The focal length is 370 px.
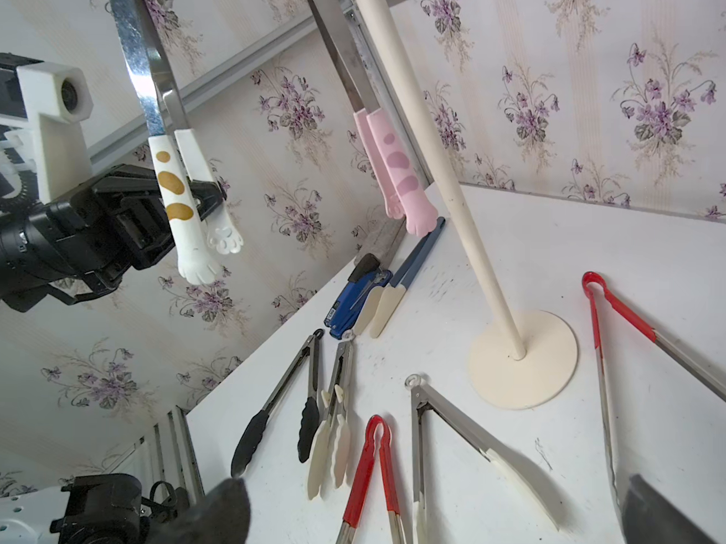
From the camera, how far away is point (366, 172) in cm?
87.6

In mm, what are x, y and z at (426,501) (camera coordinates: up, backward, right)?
(-232, -388, 70)

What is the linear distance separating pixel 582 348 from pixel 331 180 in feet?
1.995

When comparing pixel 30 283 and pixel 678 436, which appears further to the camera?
pixel 30 283

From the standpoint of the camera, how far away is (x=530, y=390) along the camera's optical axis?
1.320 ft

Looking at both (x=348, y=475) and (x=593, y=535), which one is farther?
(x=348, y=475)

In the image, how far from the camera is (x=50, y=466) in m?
0.737

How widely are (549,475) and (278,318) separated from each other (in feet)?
2.114

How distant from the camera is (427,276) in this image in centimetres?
65.9

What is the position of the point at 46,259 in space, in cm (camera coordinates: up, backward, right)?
(0.8, -33.8, -23.9)

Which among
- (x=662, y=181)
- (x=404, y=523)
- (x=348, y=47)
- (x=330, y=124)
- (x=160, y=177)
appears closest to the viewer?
(x=348, y=47)

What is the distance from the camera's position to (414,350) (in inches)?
21.72

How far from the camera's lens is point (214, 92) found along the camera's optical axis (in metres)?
0.684

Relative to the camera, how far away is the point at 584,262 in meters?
0.489

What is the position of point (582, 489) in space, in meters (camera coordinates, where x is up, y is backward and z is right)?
(-0.190, -0.310, 0.205)

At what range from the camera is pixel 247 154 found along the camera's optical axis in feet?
2.493

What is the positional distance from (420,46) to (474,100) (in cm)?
14.2

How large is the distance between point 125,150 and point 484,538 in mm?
700

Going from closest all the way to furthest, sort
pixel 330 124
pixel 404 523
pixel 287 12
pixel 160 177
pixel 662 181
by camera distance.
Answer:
1. pixel 160 177
2. pixel 404 523
3. pixel 662 181
4. pixel 287 12
5. pixel 330 124

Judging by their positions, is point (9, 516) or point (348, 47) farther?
point (9, 516)

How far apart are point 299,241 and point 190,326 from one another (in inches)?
10.15

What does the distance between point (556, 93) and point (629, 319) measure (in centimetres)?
35.5

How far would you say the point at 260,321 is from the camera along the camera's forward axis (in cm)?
84.6
